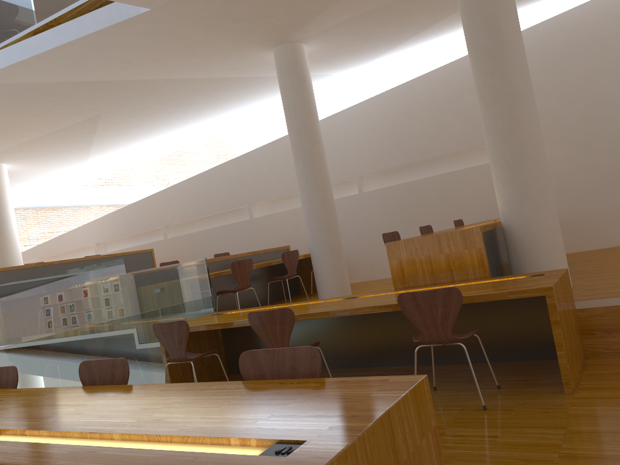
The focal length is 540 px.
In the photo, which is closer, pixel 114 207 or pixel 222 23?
pixel 222 23

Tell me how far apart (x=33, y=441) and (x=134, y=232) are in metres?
9.75

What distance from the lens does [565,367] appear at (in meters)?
2.97

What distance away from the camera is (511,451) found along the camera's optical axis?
94.0 inches

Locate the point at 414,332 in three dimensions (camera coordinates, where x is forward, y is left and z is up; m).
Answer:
(4.18, -0.81, -0.78)

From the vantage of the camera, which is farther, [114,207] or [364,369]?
[114,207]

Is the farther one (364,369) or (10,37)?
(10,37)

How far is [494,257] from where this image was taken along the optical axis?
4199mm

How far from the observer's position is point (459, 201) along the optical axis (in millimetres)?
7636

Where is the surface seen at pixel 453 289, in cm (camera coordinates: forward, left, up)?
(301, -80, -32)

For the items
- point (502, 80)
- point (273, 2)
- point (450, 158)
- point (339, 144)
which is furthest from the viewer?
point (339, 144)

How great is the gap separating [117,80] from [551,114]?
580 centimetres

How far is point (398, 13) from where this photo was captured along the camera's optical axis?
638 cm

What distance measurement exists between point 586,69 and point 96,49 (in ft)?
19.5

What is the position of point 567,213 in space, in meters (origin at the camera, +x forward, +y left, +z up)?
(6.93, -3.32, 0.25)

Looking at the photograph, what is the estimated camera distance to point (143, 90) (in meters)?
7.85

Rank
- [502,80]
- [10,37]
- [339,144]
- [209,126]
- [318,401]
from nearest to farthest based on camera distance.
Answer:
[318,401] → [502,80] → [10,37] → [339,144] → [209,126]

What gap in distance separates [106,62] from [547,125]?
565 centimetres

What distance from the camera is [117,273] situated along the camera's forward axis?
5.86m

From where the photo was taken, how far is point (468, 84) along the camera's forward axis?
24.4 ft

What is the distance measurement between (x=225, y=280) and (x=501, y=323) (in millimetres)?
4068

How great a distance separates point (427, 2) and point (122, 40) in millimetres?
3502

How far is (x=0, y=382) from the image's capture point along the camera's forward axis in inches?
126
